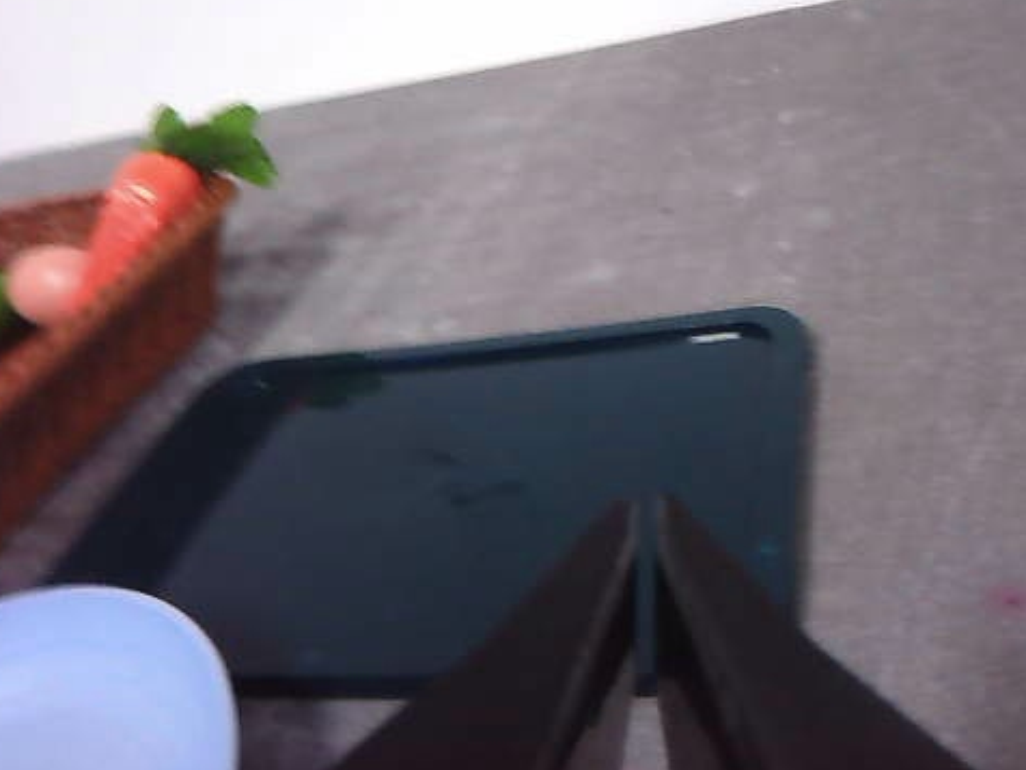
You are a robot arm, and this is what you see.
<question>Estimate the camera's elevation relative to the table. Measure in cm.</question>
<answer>21.4 cm</answer>
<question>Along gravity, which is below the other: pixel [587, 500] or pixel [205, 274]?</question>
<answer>pixel [587, 500]</answer>
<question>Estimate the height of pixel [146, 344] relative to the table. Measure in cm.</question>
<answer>2.4 cm</answer>
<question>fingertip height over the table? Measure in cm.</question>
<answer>12.7 cm</answer>
